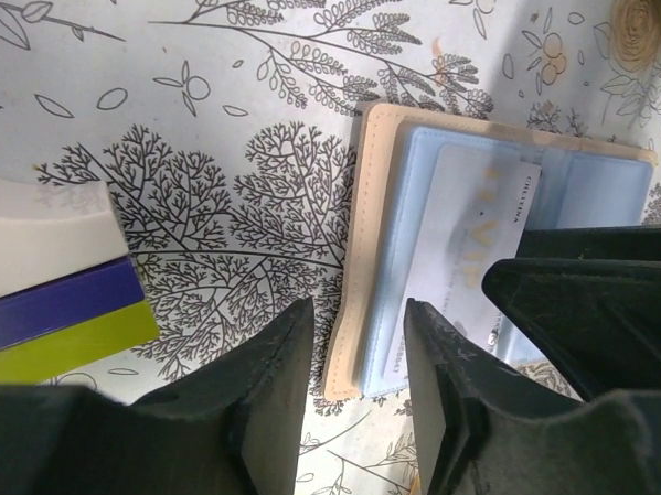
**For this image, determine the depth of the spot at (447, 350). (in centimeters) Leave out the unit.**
9.8

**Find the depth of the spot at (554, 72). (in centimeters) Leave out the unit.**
17.3

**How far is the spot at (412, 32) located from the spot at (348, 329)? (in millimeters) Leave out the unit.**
99

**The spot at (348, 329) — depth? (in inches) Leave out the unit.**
6.5

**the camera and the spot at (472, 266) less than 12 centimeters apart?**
no

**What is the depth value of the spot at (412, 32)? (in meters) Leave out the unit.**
0.143

